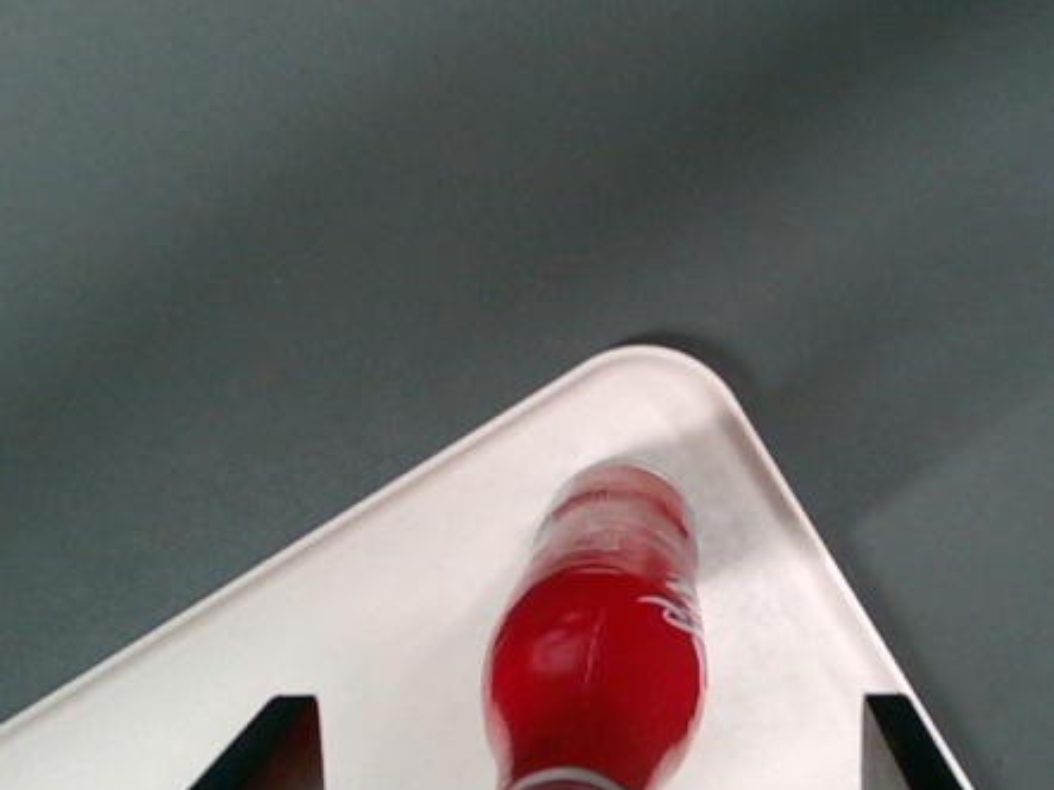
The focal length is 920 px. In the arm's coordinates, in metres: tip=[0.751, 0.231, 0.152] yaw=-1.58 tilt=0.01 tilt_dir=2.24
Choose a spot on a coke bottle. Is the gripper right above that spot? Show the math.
Coke bottle: at (591, 698)
Where the gripper would land: (593, 638)
Gap right in the image ≈ 0.000 m
Gap up in the image ≈ -0.008 m
Image right, in the arm's axes = (cos(yaw), sin(yaw)) = (cos(-1.58), sin(-1.58)) = (-0.009, -1.000)
Image up, in the arm's axes = (-sin(yaw), cos(yaw)) = (1.000, -0.009)
Move = gap right * image right + gap up * image up = 0.000 * (-0.009, -1.000) + (-0.008) * (1.000, -0.009) = (-0.008, 0.000) m
New position = tip + move = (0.751, 0.231) + (-0.008, 0.000) = (0.743, 0.231) m
Distance to move = sqrt((-0.008)^2 + 0.000^2) = 0.008 m
Lined up (within 0.02 m)? 0.008 < 0.02, so yes
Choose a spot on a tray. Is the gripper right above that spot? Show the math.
Tray: at (396, 731)
Where the gripper would land: (593, 638)
Gap right in the image ≈ -0.081 m
Gap up in the image ≈ -0.086 m
Image right, in the arm's axes = (cos(yaw), sin(yaw)) = (cos(-1.58), sin(-1.58)) = (-0.009, -1.000)
Image up, in the arm's axes = (-sin(yaw), cos(yaw)) = (1.000, -0.009)
Move = gap right * image right + gap up * image up = -0.081 * (-0.009, -1.000) + (-0.086) * (1.000, -0.009) = (-0.085, 0.082) m
New position = tip + move = (0.751, 0.231) + (-0.085, 0.082) = (0.666, 0.313) m
Distance to move = sqrt((-0.085)^2 + 0.082^2) = 0.118 m
Lined up (within 0.02 m)? 0.118 >= 0.02, so no
